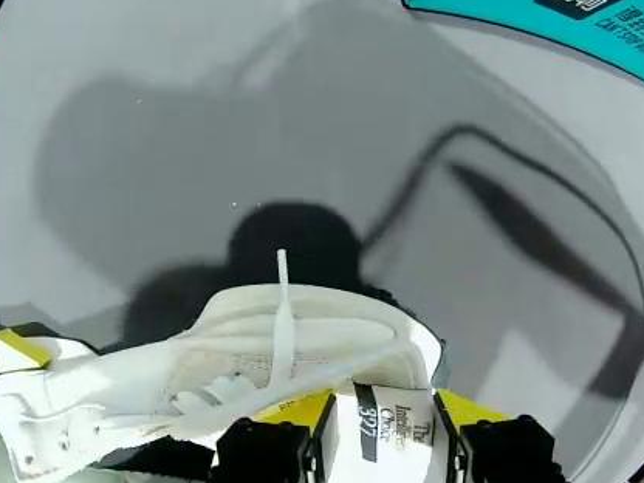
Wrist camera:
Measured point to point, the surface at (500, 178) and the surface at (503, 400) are 6.4 inches apart.
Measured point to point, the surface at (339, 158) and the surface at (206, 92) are 3.5 inches apart.
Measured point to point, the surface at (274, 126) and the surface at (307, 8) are 3.5 inches apart.
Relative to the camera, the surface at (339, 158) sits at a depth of 7.1 inches.
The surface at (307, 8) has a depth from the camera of 6.9 inches.
